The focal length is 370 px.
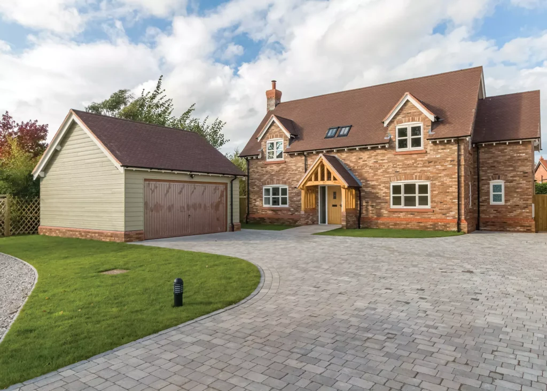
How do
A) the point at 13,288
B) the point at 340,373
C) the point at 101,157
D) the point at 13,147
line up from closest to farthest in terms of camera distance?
the point at 340,373
the point at 13,288
the point at 101,157
the point at 13,147

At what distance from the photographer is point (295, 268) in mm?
10250

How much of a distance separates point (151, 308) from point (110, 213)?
11057 millimetres

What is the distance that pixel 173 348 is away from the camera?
16.2 ft

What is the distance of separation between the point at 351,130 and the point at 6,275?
19.7 m

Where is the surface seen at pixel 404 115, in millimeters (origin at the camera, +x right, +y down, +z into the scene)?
(7542, -4643, 21578)

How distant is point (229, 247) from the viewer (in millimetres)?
14484

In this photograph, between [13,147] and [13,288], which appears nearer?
[13,288]

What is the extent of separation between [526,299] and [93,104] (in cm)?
4226

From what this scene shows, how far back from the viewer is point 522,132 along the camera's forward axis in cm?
2052

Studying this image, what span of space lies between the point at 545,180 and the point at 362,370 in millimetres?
70778

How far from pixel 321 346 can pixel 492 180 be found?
20545mm

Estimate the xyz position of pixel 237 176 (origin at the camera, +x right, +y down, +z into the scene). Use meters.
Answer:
(-2.03, -1.10, 21.00)

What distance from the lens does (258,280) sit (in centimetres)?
869

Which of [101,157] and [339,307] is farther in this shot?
[101,157]

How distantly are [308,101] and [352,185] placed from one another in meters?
10.2

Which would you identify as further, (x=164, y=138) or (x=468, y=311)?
(x=164, y=138)

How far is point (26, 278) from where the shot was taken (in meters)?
9.34

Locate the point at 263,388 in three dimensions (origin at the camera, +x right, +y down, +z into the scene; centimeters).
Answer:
(-11, 201, 391)

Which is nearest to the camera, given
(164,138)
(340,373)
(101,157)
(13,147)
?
(340,373)

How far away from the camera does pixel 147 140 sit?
61.8 feet

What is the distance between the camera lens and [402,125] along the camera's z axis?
21.7 meters

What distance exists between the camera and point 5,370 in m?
4.21
